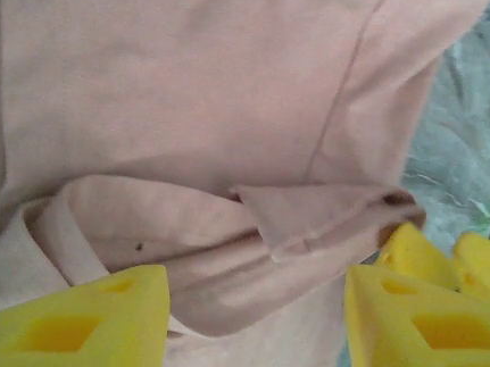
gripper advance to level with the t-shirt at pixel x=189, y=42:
5 inches.
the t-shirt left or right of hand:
Left.
